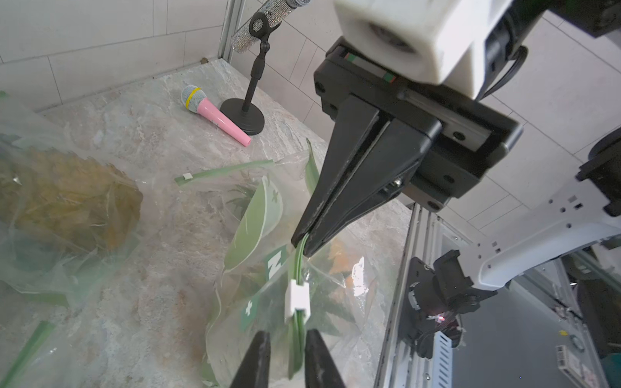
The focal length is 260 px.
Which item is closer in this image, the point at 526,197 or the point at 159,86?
the point at 159,86

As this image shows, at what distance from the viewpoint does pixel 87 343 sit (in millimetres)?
272

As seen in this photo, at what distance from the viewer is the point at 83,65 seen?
17.18 inches

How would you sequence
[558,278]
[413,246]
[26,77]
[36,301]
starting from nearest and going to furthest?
[36,301] → [26,77] → [413,246] → [558,278]

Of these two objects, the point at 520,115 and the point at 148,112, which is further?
the point at 520,115

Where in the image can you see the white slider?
(296, 296)

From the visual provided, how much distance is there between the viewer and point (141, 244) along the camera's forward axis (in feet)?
1.167

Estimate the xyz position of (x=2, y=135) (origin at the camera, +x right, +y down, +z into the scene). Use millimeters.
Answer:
(-360, -65, 268)

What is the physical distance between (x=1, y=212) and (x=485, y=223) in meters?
0.942

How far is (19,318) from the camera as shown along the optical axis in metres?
0.254

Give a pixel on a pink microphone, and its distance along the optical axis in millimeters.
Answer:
(215, 115), 543 millimeters

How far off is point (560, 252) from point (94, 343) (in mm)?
577

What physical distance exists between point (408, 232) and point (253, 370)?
2.160 feet

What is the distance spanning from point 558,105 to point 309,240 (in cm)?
68.0

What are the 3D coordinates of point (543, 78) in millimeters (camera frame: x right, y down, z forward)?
(458, -214, 546)

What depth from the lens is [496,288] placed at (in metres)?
0.423

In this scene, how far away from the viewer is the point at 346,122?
14.7cm

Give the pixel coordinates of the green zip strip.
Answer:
(300, 265)

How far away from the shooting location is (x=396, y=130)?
137 mm

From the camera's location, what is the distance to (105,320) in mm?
291
